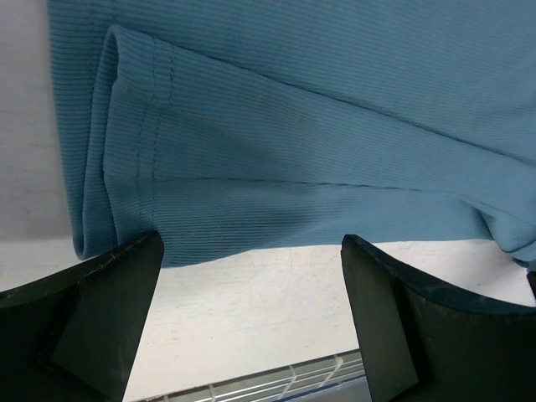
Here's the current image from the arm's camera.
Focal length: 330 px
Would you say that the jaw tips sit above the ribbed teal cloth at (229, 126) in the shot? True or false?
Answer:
False.
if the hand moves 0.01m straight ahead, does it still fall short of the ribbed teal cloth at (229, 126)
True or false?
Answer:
True.
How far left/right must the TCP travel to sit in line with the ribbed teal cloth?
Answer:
Left by 0.007m.
